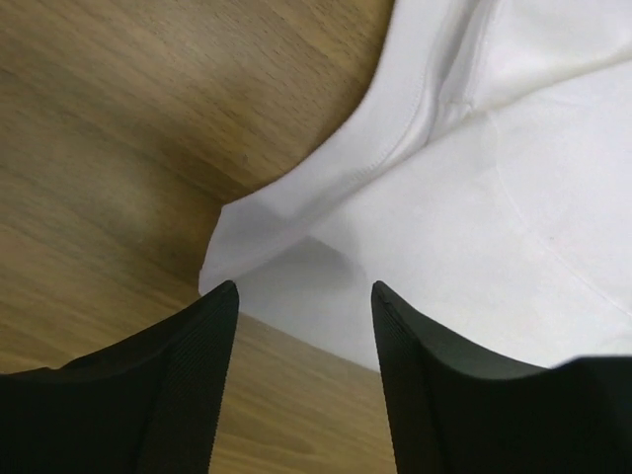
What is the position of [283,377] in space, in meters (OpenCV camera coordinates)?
(-0.016, 0.064, 0.182)

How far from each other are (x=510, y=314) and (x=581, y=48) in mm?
127

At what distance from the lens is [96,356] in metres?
0.079

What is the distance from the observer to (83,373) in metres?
0.063

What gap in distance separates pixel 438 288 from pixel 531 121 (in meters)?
0.085

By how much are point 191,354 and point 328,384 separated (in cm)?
10.9

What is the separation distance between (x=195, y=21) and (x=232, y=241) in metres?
0.079

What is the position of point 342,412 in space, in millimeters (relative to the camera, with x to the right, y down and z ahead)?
(12, 87, 197)

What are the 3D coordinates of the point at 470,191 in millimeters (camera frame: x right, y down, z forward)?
(68, -23, 174)

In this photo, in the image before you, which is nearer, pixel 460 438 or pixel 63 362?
pixel 460 438

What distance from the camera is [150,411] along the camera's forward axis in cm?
7.3

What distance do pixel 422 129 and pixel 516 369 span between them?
0.116 meters

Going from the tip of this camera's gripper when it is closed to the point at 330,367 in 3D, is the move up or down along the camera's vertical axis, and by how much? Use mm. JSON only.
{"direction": "down", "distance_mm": 42}

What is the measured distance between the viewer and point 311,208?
6.25 inches

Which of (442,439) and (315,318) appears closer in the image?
(442,439)

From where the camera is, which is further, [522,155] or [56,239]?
[522,155]

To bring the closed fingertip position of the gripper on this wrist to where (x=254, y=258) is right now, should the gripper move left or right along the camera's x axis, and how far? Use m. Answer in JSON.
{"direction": "left", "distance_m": 0.020}

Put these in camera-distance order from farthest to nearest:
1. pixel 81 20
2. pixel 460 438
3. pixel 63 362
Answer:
pixel 63 362 > pixel 81 20 > pixel 460 438

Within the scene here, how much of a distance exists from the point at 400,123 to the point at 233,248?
8.4 cm

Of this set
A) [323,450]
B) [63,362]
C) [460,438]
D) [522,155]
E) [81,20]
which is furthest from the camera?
[323,450]

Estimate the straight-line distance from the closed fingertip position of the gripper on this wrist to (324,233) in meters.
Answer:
0.028

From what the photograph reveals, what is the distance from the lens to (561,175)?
7.13 inches

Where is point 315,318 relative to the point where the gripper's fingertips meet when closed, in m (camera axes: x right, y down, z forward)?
(0.005, 0.016, 0.027)

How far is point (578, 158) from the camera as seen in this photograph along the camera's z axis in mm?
181

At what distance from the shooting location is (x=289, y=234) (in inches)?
6.31

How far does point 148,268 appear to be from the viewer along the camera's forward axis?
0.493 feet

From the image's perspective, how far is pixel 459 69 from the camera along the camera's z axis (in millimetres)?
155
